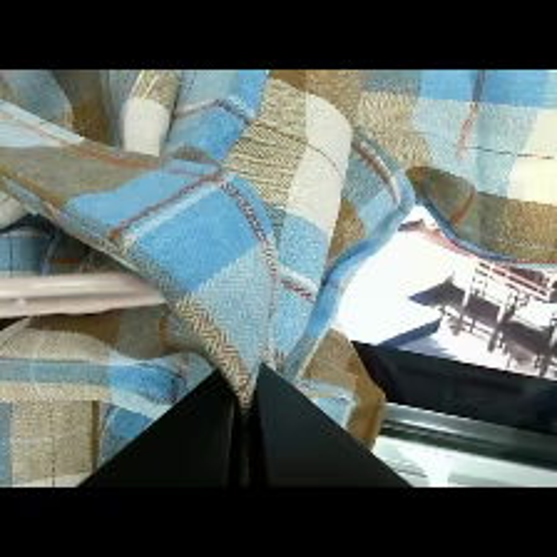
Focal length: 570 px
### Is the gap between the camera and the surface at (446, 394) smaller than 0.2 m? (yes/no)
no

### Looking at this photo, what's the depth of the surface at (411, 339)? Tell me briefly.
Estimated at 0.344 m.

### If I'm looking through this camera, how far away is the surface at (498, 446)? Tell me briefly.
Close to 0.355 m.

